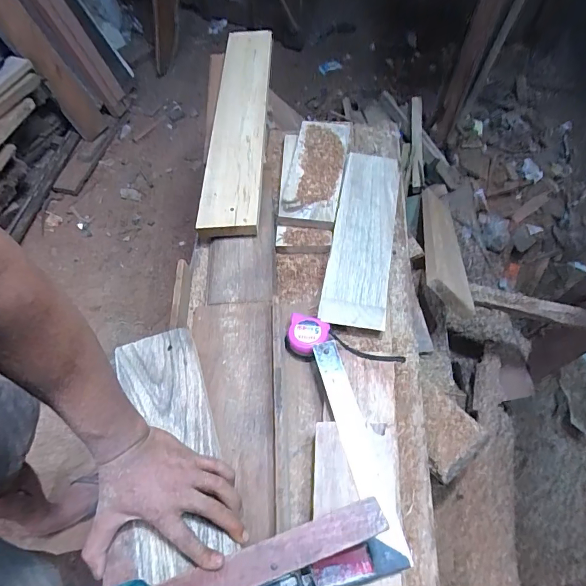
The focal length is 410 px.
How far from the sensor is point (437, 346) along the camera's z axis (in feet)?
3.028

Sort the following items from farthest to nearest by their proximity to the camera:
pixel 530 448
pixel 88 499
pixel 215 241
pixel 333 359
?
pixel 530 448
pixel 88 499
pixel 215 241
pixel 333 359

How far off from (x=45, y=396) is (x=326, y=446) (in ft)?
1.132

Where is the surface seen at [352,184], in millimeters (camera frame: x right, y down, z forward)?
(120, -218, 820)

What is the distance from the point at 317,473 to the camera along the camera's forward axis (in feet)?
1.775

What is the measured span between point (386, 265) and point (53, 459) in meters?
1.115

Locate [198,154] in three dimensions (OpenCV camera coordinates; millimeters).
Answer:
(-415, -604, 1790)

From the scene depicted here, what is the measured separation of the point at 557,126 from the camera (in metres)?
2.036

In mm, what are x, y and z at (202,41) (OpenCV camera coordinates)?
(-519, -1441, 2344)

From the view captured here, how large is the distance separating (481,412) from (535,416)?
0.594 meters

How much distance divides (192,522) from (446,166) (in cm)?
151.2

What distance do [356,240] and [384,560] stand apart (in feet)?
1.597

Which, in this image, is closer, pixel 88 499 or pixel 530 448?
pixel 88 499

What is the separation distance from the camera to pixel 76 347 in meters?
0.372

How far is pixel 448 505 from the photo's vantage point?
2.920 feet

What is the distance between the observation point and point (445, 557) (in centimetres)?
89.0

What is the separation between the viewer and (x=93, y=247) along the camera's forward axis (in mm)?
1587

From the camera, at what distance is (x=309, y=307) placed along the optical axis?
28.48 inches

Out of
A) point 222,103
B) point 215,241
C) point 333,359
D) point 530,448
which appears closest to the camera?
point 333,359

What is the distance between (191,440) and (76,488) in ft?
2.794

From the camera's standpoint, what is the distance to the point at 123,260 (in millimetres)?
1571

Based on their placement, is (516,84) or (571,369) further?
(516,84)

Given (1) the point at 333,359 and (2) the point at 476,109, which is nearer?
(1) the point at 333,359
